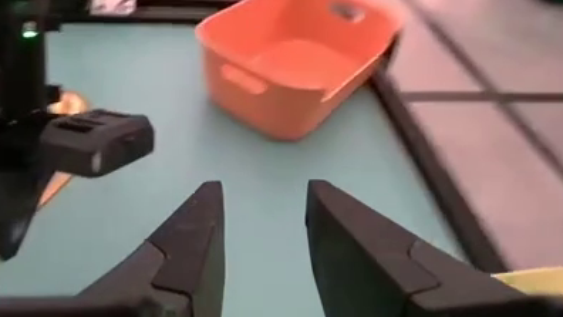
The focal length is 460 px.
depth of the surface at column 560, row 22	265.2 cm.
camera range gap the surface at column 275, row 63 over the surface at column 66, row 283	23.2 cm.
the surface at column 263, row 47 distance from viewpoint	55.0 cm.
